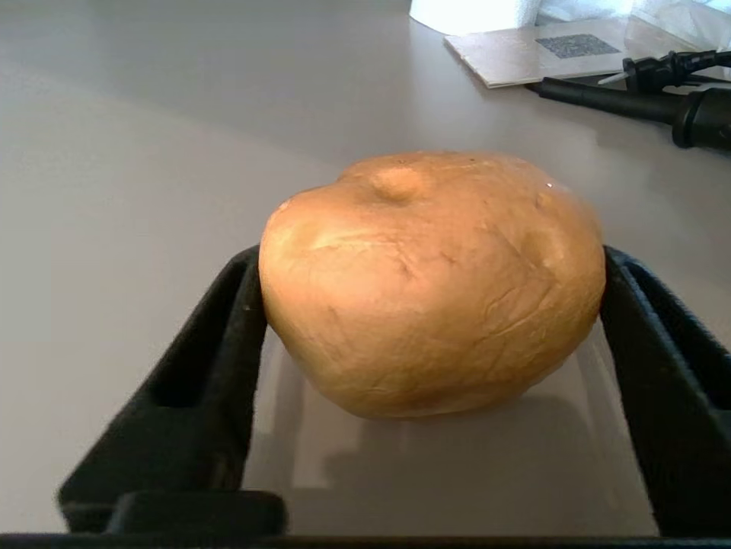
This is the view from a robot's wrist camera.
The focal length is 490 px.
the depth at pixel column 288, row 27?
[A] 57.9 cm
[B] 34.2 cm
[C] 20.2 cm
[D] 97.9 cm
B
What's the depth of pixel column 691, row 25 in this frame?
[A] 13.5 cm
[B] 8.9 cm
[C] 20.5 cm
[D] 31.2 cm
D
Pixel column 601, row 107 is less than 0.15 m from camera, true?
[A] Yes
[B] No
B
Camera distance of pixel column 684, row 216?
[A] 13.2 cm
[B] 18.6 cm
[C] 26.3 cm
B
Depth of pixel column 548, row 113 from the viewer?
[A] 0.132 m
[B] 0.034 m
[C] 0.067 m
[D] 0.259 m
D
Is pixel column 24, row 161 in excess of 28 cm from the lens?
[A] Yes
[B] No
B
